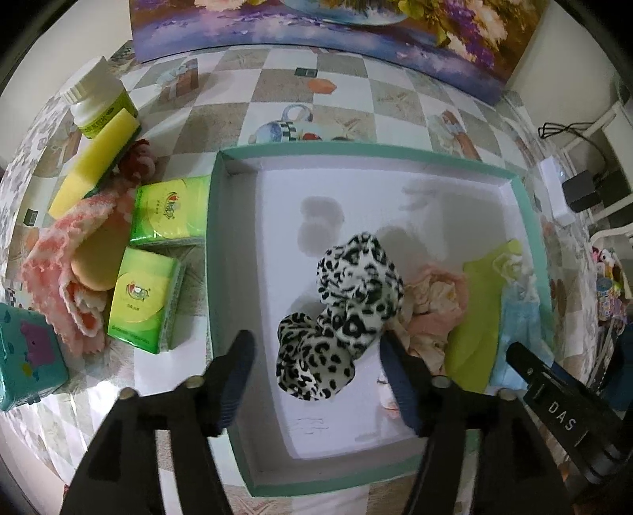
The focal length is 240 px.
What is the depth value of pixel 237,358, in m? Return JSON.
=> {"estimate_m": 0.088}
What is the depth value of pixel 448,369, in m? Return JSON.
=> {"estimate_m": 0.145}
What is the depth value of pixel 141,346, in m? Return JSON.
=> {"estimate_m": 0.120}
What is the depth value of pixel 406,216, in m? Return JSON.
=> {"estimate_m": 0.179}
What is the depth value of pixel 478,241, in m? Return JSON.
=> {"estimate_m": 0.185}
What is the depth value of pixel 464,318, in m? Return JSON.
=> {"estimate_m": 0.151}
